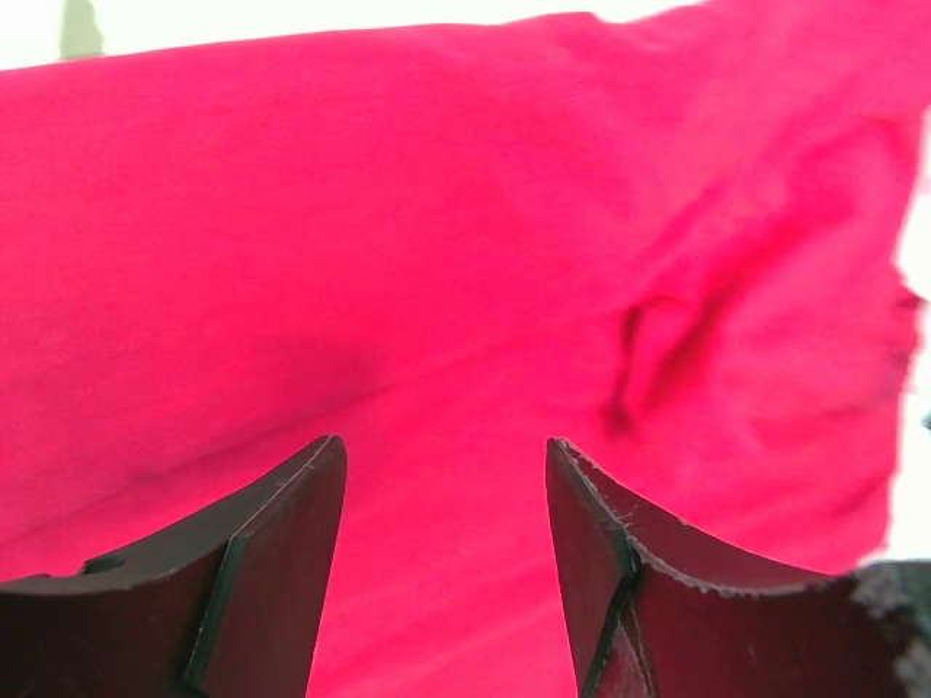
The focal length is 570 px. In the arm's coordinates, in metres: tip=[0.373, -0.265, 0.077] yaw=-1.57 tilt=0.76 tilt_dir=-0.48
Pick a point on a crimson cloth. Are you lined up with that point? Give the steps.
Crimson cloth: pixel (447, 247)
Where the gripper would land if lowered straight down: (382, 395)
Error right in the image ~ 0.023 m
Error up in the image ~ 0.051 m
Image right, in the arm's axes = (cos(yaw), sin(yaw)) = (cos(-1.57), sin(-1.57)) = (0.001, -1.000)
Image up, in the arm's axes = (-sin(yaw), cos(yaw)) = (1.000, 0.001)
Move = error right * image right + error up * image up = 0.023 * (0.001, -1.000) + 0.051 * (1.000, 0.001) = (0.051, -0.023) m
New position = tip + move = (0.373, -0.265) + (0.051, -0.023) = (0.424, -0.288) m
Length of the move = sqrt(0.051**2 + (-0.023)**2) = 0.056 m
Lined up (within 0.02 m)? 0.056 >= 0.02, so no
